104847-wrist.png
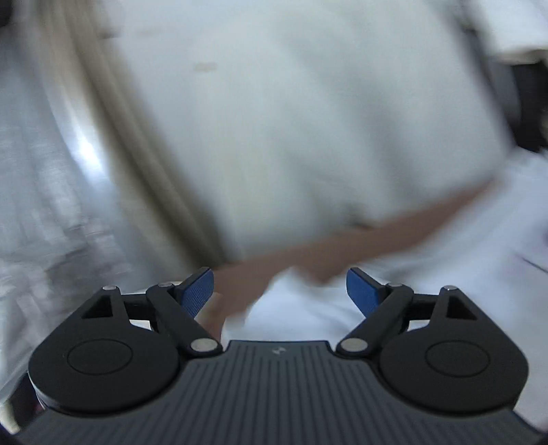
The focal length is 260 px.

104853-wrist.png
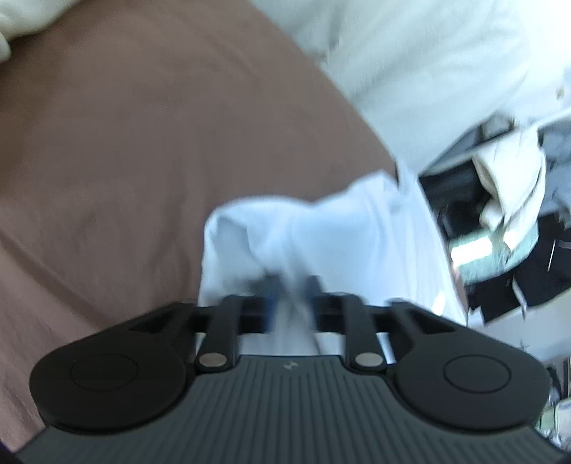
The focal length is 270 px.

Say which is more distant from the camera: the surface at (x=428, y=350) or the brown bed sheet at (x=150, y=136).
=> Looks like the brown bed sheet at (x=150, y=136).
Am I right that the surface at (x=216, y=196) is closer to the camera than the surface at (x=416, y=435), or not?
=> no
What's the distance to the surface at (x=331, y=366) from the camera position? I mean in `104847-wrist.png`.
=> 55 mm or so.
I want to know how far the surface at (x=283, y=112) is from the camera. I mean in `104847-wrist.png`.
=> Around 585 mm.
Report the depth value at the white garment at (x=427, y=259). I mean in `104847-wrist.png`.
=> Close to 323 mm.
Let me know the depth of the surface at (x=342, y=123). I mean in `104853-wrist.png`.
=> That's 348 mm.
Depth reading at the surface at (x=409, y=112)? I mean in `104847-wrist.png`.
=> About 514 mm.
